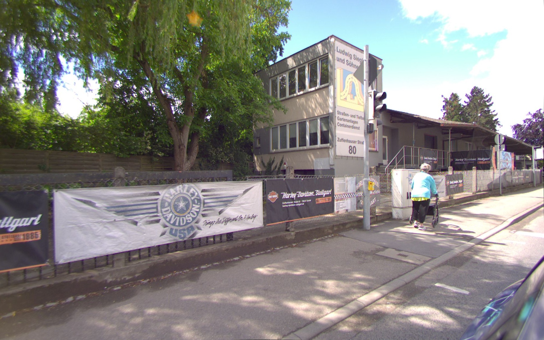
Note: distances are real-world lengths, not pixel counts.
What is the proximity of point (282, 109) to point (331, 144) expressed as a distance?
15.4ft

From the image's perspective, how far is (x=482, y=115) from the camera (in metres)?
69.6

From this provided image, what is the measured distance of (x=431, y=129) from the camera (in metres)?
22.8

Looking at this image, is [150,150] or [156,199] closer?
[156,199]

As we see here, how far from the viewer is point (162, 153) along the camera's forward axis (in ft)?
45.2

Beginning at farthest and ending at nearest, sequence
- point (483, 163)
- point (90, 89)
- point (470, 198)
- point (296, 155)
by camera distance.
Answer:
point (483, 163) > point (296, 155) > point (470, 198) > point (90, 89)

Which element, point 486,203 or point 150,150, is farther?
point 150,150

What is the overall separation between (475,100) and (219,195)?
282ft

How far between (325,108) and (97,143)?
36.3 feet

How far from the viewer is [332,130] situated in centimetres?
1495

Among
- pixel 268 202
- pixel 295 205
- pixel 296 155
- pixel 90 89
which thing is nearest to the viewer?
pixel 268 202

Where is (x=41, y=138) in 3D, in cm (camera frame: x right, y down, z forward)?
(-887, -104, 1098)

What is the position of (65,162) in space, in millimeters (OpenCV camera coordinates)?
(-7576, -168, 10515)

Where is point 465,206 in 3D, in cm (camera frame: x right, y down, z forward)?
(723, 140, 1031)

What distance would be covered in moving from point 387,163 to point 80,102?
1707 centimetres

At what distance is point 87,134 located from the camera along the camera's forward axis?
11.3m

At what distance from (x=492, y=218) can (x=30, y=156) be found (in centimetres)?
1477

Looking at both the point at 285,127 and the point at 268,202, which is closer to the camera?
the point at 268,202

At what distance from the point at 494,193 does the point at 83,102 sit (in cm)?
2118

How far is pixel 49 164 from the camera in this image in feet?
33.3

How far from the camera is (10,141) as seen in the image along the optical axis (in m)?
11.3

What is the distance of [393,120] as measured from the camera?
18.7 meters

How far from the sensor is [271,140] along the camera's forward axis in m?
19.1
